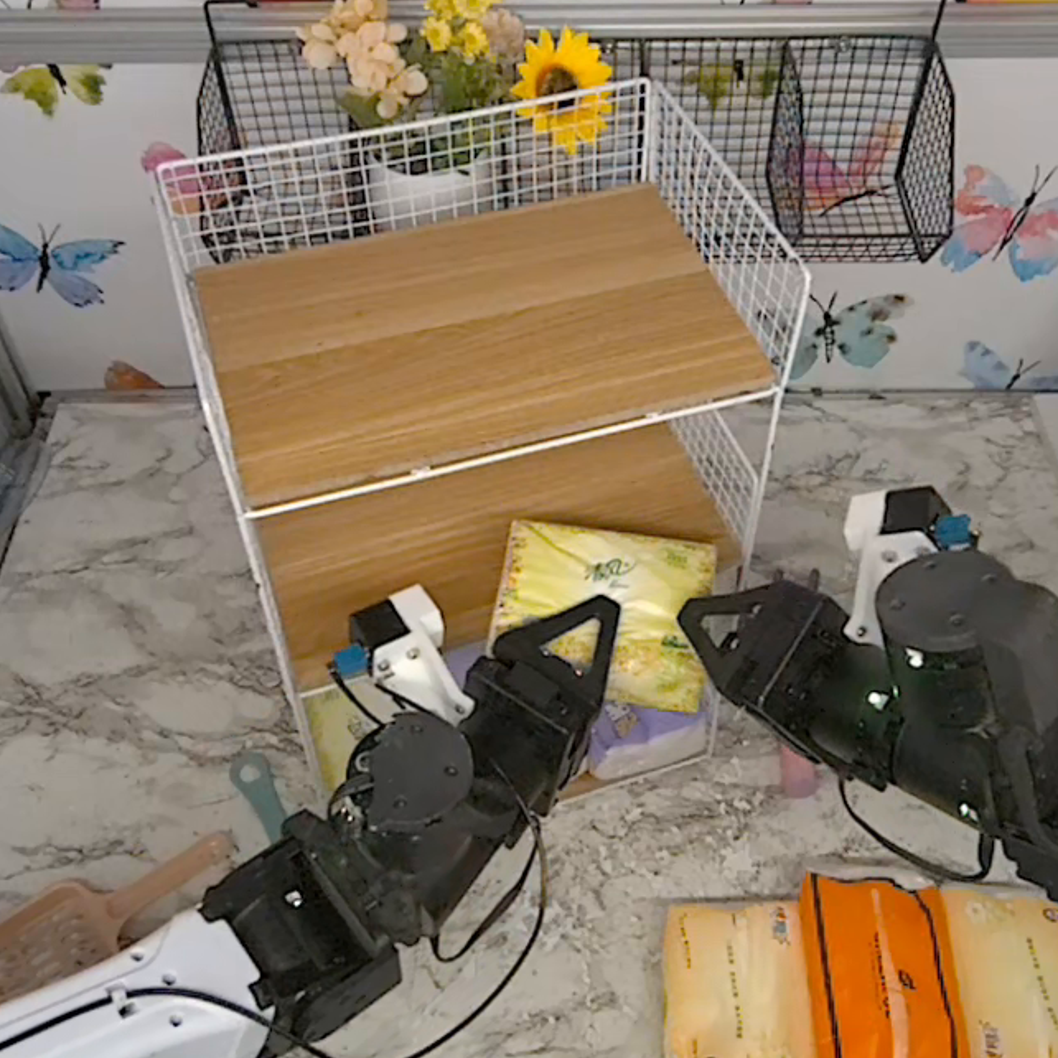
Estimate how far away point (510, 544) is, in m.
0.735
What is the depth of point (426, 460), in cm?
63.7
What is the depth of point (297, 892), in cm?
59.2
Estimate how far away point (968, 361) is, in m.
1.238
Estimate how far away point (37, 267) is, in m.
1.149
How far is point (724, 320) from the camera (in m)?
0.711
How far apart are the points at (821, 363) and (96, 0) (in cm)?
73.1
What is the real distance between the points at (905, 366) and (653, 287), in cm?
60.1
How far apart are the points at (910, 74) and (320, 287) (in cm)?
51.3
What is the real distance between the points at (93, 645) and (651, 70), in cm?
65.7
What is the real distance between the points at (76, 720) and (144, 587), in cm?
13.7
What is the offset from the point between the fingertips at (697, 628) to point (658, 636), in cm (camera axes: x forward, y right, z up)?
-0.2, -2.2, -0.4
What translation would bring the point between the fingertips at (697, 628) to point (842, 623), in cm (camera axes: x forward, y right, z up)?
-8.6, 6.1, 1.0
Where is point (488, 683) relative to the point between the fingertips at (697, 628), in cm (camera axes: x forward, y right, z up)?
-6.0, -11.4, -2.3
